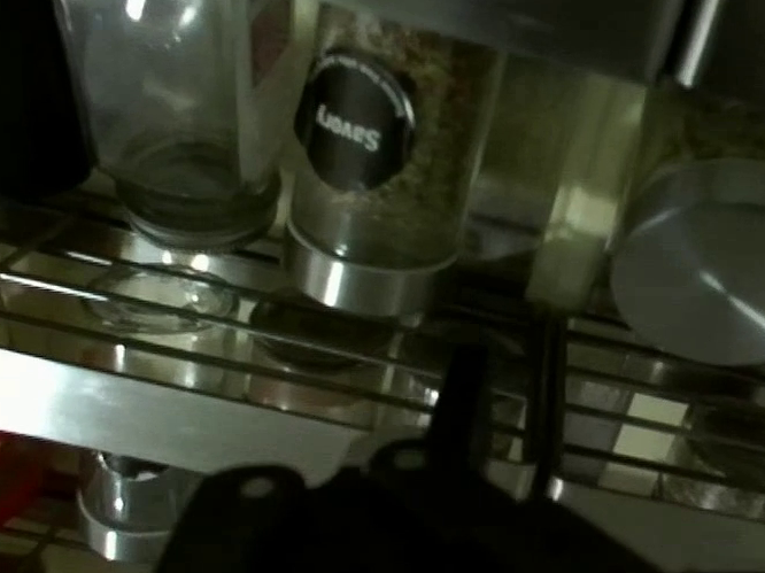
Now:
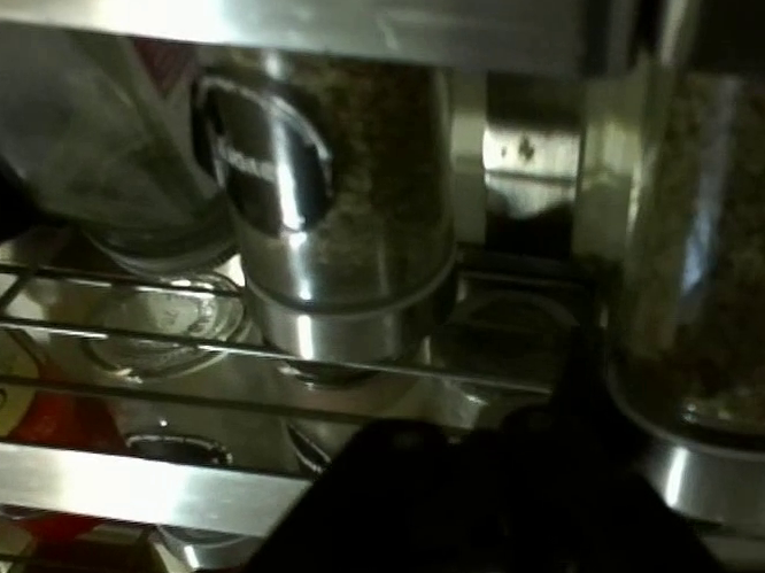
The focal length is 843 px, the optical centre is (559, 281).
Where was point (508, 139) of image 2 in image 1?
[492, 187]
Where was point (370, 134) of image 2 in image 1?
[441, 120]
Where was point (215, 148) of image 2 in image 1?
[313, 115]
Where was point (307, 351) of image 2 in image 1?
[331, 296]
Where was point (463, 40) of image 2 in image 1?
[558, 43]
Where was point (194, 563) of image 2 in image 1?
[111, 553]
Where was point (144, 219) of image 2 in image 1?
[189, 190]
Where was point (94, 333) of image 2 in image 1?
[94, 295]
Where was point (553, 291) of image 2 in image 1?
[505, 325]
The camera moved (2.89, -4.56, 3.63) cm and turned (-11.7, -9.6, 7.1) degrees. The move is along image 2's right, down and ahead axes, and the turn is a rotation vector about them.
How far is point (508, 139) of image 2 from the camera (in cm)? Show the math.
Same point in image 1: (492, 187)
Lens distortion: small
Without the rotation = (492, 187) rotated by (11.7, 9.6, -7.1) degrees = (611, 7)
Disparity in y = 7 − 139 = -132 px
Pixels from centre = 7 − 281 = -274 px
Depth = (focal length × move down − pixels from centre × move ahead) / disparity = (843 × (-4.56) − (-274) × 3.63) / (-132) = (-3844.08 − (-994.62)) / (-132) = -2849.46 / (-132) = 21.6 cm
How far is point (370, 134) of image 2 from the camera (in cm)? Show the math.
Same point in image 1: (441, 120)
Lens distortion: small
Without the rotation = (441, 120) rotated by (11.7, 9.6, -7.1) degrees = (549, -57)
Disparity in y = -57 − 134 = -191 px
Pixels from centre = -57 − 281 = -338 px
Depth = (focal length × move down − pixels from centre × move ahead) / disparity = (843 × (-4.56) − (-338) × 3.63) / (-191) = (-3844.08 − (-1226.94)) / (-191) = -2617.14 / (-191) = 13.7 cm
